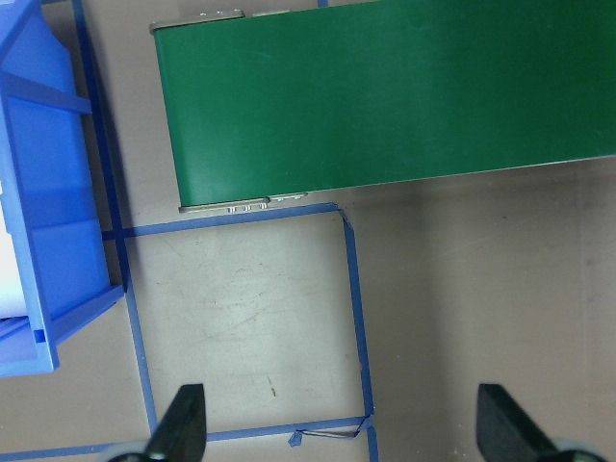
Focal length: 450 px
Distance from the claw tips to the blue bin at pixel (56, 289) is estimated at 307 mm.
